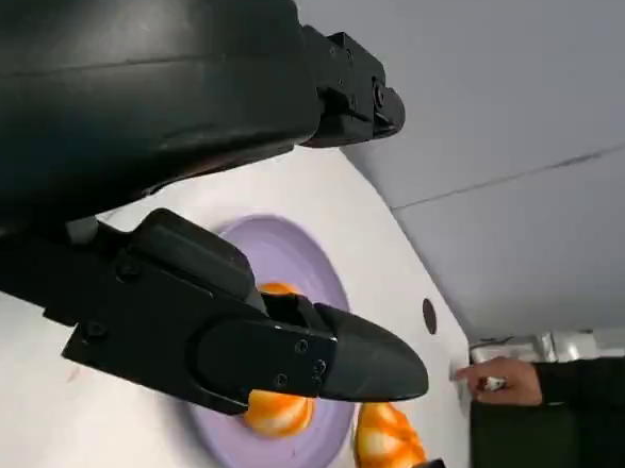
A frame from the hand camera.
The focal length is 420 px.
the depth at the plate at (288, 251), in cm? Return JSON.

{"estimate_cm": 35.6}

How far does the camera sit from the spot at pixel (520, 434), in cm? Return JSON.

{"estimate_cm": 55.4}

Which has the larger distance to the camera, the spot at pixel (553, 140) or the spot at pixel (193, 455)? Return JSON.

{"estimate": "spot at pixel (553, 140)"}

